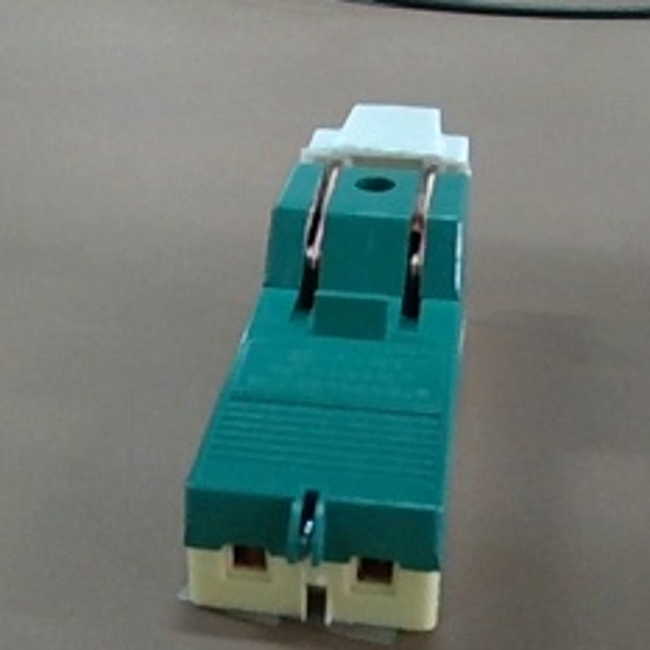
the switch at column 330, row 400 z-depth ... 0.20 meters.
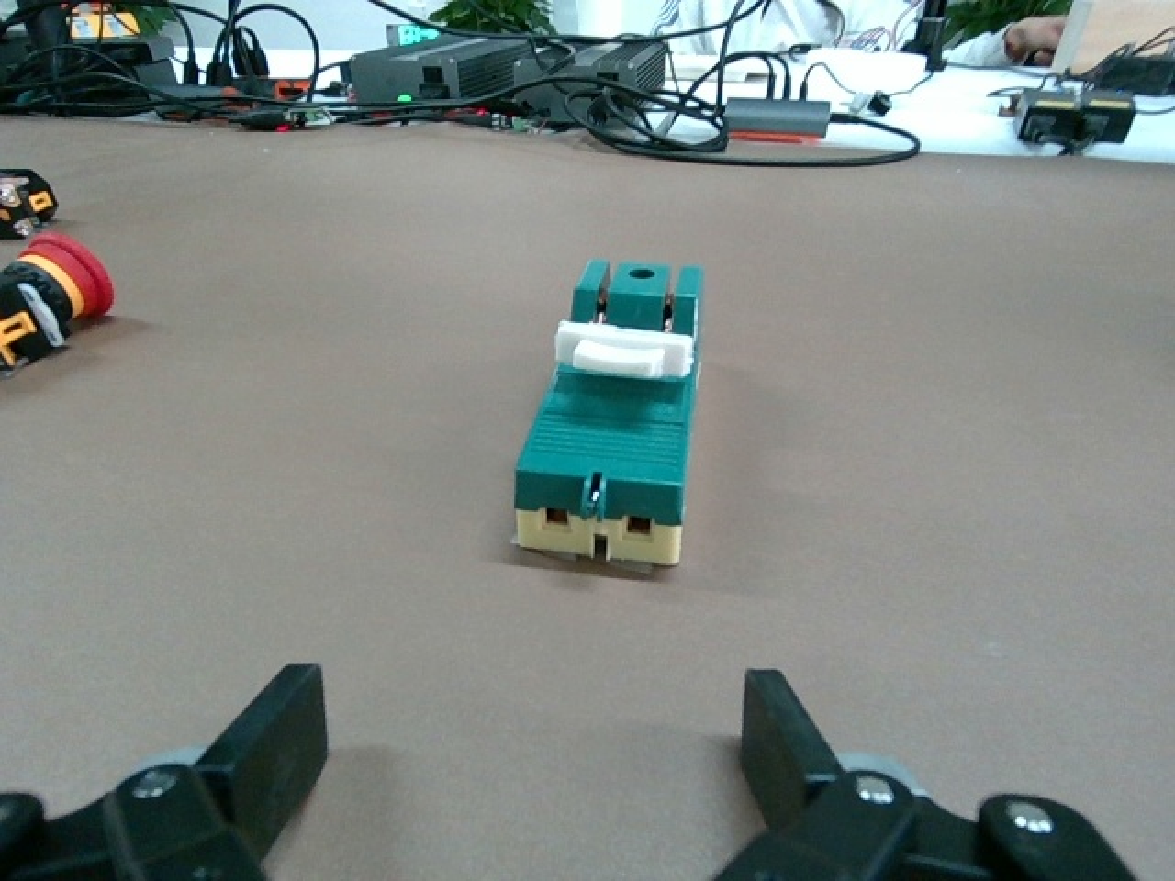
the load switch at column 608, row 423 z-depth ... 0.20 meters.
